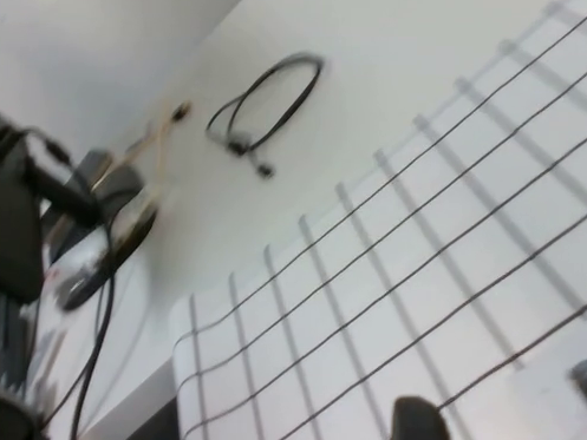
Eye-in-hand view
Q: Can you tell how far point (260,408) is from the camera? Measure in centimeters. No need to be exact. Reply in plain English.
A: The image puts point (260,408) at a depth of 45 cm.
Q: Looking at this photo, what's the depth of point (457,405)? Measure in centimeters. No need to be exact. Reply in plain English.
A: In camera coordinates, point (457,405) has a depth of 34 cm.
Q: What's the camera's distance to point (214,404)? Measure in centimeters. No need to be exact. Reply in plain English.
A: The estimated depth of point (214,404) from the camera is 48 cm.
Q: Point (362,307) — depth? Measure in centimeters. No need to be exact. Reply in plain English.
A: Point (362,307) has a depth from the camera of 44 cm.
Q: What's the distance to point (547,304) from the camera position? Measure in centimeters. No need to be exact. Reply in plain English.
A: In camera coordinates, point (547,304) has a depth of 35 cm.
